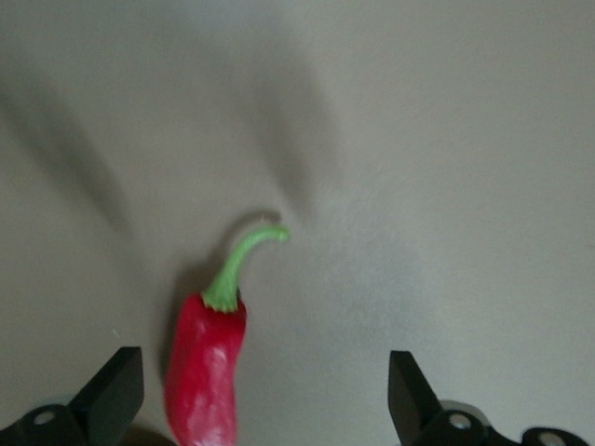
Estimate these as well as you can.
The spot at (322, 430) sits 27.1 cm from the camera.
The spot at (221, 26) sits 18.1 cm from the camera.
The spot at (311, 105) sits 19.7 cm from the camera.
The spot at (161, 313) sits 23.0 cm from the camera.
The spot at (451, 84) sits 20.0 cm from the camera.
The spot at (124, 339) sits 23.3 cm from the camera.
